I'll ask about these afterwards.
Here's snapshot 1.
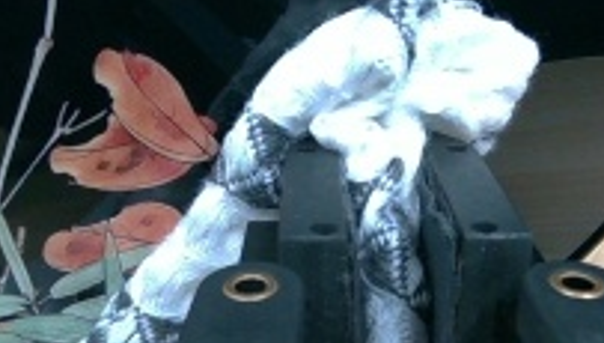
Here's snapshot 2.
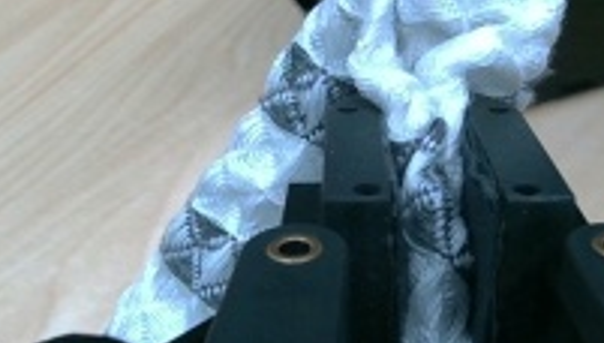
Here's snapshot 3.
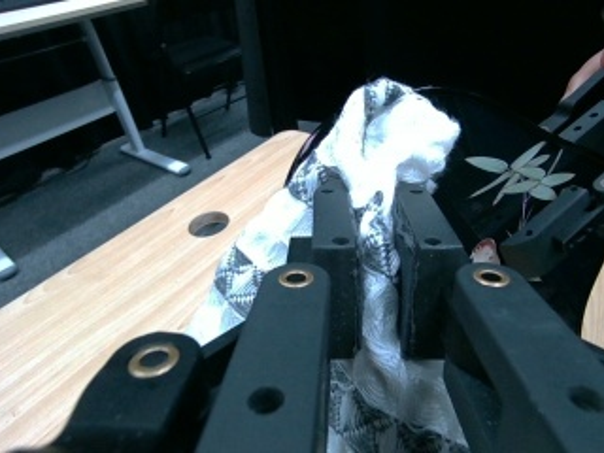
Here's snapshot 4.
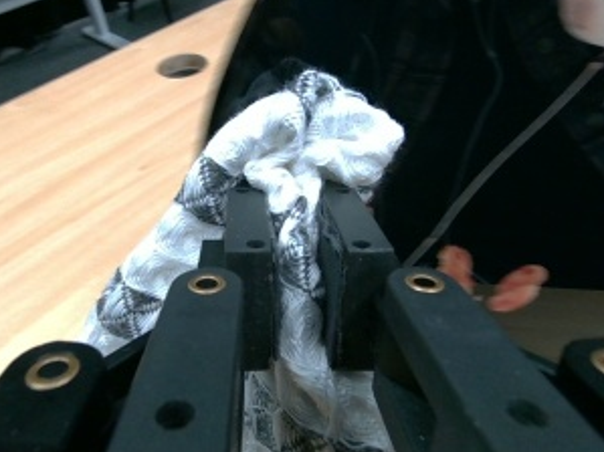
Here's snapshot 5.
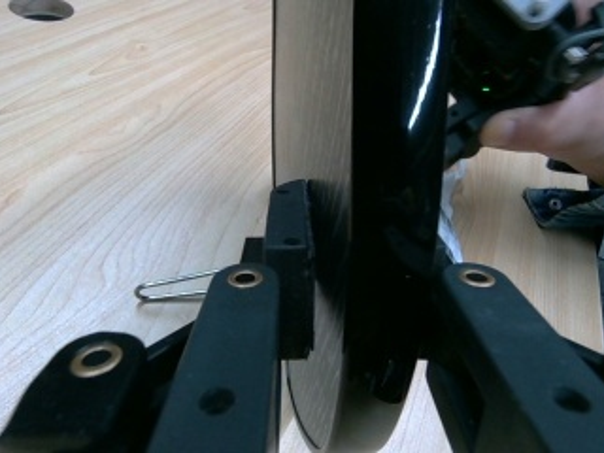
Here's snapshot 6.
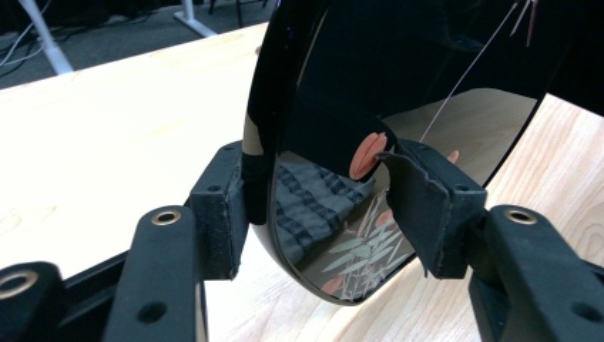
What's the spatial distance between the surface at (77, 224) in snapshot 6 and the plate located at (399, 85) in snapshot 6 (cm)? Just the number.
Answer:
23.3
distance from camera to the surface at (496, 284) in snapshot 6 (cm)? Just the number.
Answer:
6.6
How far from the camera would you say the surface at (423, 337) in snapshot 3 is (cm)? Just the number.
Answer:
8.3
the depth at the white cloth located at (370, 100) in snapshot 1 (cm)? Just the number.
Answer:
10.3
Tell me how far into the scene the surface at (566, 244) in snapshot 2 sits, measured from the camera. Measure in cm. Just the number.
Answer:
7.4
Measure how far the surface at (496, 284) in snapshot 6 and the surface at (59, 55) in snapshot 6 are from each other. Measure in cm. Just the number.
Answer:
193.3
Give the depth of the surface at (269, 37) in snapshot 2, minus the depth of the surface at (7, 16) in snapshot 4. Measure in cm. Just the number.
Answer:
-145.9
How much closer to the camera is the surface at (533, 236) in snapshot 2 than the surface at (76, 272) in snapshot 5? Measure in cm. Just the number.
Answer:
13.0
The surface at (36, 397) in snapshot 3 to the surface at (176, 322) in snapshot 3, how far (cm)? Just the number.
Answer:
11.8
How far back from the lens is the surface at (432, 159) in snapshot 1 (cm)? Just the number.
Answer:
9.6
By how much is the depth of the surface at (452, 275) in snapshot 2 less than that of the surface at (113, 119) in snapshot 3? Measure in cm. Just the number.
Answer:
208.4
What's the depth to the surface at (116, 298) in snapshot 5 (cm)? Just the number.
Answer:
20.5
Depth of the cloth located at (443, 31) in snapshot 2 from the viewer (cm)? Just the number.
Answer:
10.4
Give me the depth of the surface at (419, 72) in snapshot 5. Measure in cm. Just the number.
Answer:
6.5
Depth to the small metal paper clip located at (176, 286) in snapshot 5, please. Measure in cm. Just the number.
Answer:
21.7
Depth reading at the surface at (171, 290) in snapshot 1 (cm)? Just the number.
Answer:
10.6
